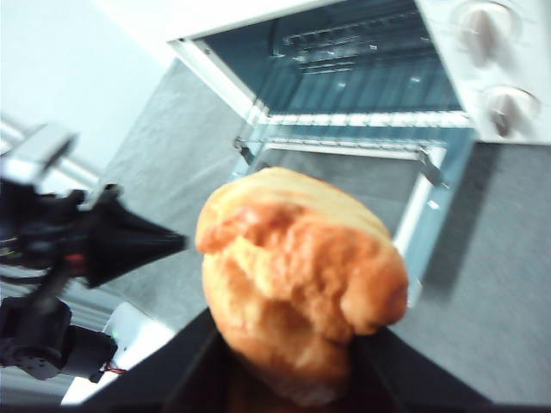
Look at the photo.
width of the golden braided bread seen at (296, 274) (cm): 5
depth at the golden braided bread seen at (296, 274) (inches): 3
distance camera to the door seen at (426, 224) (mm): 321
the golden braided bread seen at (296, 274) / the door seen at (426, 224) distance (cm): 27
